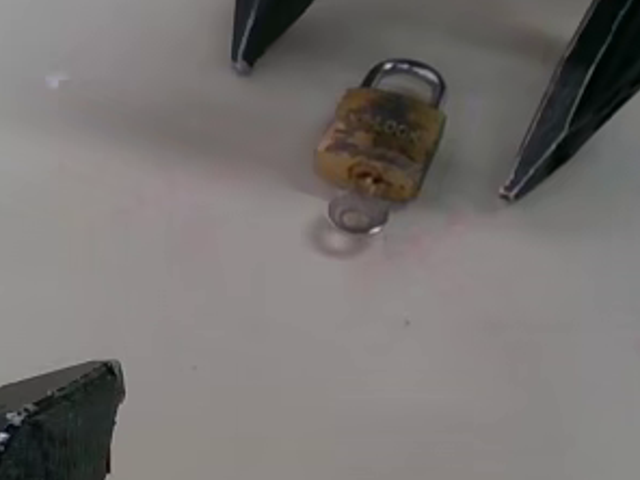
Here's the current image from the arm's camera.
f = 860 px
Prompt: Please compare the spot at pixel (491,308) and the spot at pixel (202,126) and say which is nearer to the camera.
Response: The spot at pixel (491,308) is nearer.

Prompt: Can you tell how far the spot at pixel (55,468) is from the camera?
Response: Depth: 7.9cm.

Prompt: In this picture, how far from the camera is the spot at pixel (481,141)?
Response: 19.9cm, roughly.

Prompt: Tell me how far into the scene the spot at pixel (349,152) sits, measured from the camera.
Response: Roughly 18.7cm from the viewpoint.

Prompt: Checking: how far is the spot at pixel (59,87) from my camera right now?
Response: It's about 20.5cm away.

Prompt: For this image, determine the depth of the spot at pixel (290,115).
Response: It's roughly 20.4cm from the lens.

